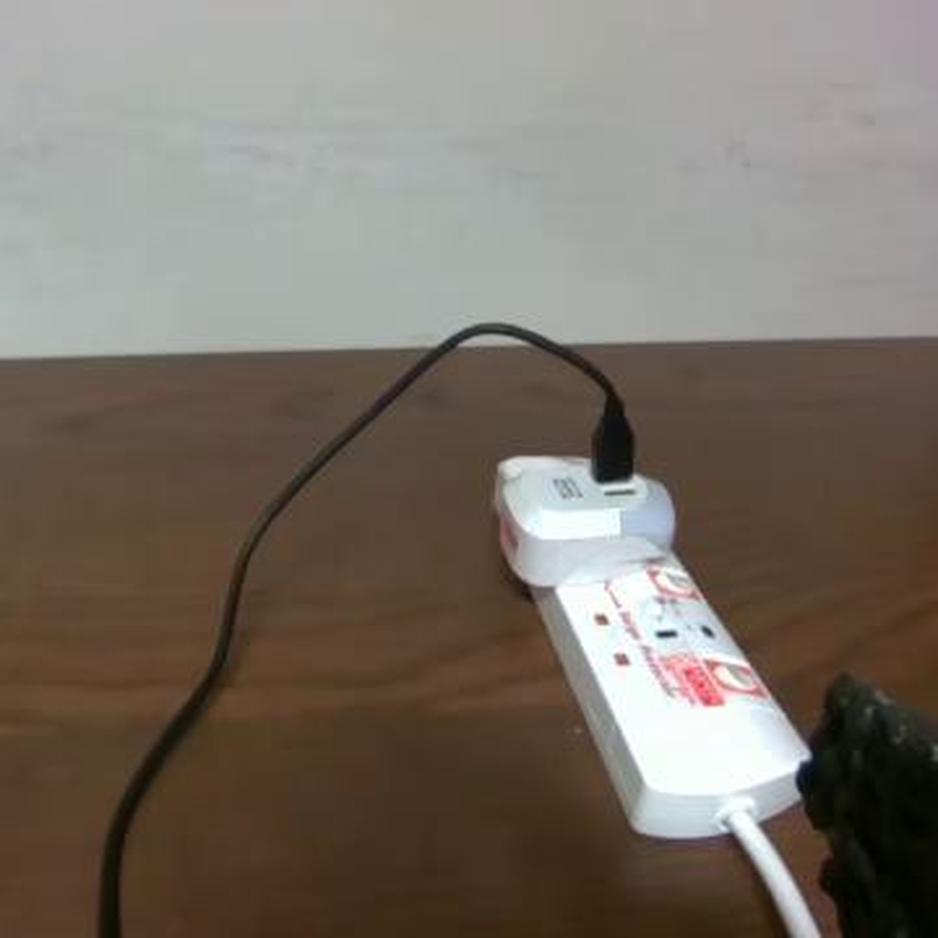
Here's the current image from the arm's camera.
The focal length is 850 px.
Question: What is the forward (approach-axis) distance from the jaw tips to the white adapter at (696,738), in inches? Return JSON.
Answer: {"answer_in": 5.7}

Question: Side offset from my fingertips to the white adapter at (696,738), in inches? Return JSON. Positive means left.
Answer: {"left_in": -4.3}

